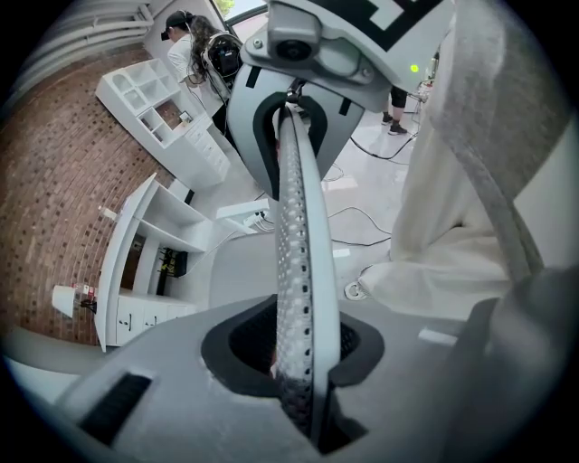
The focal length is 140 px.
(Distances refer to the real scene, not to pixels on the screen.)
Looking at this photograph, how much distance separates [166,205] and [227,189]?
28.34 inches

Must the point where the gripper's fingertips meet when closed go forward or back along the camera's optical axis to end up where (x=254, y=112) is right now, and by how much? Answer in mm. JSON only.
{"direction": "back", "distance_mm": 36}

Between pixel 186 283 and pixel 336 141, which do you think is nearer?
pixel 336 141

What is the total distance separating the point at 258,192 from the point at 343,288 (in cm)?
116.3

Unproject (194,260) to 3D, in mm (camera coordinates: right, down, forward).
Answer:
(-974, 334, 1210)

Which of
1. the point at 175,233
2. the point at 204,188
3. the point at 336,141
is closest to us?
the point at 336,141

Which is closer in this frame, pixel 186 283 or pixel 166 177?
pixel 186 283

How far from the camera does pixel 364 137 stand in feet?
4.229

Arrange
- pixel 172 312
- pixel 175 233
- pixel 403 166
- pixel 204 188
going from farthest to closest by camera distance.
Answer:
pixel 204 188, pixel 175 233, pixel 403 166, pixel 172 312

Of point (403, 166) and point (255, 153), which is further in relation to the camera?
point (403, 166)

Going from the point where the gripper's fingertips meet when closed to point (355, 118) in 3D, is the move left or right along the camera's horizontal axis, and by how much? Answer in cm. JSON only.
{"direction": "right", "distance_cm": 3.9}

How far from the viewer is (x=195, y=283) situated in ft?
3.603

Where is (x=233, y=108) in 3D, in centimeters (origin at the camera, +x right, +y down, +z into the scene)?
(-3.7, -8.0, 7.0)

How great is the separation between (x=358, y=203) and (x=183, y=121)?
8.564 ft

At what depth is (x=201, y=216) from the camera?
121.9cm

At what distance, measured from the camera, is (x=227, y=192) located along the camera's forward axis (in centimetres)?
153.6

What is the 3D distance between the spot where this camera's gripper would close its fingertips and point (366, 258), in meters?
0.855

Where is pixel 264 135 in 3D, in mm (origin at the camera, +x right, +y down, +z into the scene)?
(-19, -70, 90)

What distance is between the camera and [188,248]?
1.135 metres

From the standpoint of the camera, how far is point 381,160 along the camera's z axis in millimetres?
1082

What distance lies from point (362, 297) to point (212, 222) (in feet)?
4.836

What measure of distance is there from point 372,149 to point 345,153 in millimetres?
299

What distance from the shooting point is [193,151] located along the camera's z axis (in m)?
1.226

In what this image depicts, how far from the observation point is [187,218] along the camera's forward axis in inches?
48.56

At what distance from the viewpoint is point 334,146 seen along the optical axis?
0.095m

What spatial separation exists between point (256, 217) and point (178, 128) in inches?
75.49

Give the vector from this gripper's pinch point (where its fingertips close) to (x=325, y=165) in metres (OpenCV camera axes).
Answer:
(0.022, -0.106, -0.004)
